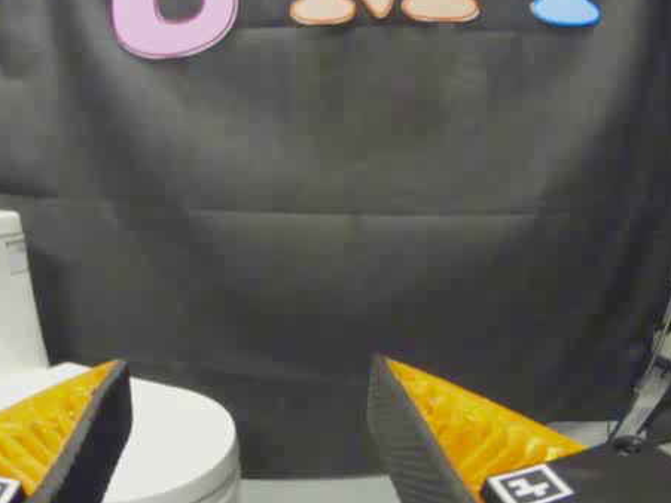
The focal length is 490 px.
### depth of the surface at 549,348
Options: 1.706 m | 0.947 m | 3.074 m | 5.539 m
0.947 m

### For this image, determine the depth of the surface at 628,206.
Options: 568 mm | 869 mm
869 mm

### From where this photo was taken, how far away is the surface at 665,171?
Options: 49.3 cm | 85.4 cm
85.4 cm

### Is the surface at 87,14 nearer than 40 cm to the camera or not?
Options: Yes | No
No

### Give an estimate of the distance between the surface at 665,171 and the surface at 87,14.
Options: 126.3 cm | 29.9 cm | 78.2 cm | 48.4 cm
126.3 cm

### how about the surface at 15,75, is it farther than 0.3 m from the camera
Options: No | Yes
Yes

